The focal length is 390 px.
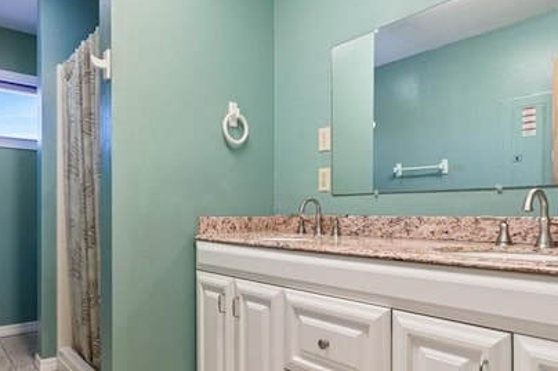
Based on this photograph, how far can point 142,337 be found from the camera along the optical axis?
1.55 meters

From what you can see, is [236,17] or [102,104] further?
[236,17]

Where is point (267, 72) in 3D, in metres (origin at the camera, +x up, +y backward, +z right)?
(0.59, -2.15, -0.08)

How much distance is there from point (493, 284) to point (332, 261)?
1.38 ft

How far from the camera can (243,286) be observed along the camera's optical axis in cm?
148

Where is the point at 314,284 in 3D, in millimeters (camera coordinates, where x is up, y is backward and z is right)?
(-321, -1275, 104)

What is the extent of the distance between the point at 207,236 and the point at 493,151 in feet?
3.68

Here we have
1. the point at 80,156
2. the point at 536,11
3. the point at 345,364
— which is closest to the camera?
the point at 345,364

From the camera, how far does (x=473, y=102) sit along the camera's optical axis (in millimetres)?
1616

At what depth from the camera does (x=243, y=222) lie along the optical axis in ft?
6.35

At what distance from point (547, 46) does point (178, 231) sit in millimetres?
1458

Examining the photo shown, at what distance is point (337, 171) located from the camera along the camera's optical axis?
194 centimetres

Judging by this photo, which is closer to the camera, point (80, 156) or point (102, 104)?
point (102, 104)

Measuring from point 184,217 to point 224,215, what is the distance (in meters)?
0.22

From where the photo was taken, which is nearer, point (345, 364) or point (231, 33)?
point (345, 364)

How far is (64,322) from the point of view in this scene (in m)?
2.25

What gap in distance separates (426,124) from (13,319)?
3.13 metres

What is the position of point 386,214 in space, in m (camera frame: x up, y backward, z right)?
(-0.13, -1.79, 0.44)

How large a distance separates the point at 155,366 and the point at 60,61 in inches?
77.5

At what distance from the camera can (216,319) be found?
1589mm

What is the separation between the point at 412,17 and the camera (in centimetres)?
176

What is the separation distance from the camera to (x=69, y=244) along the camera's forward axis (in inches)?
89.7

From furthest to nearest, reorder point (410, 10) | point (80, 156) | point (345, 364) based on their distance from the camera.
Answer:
point (80, 156)
point (410, 10)
point (345, 364)
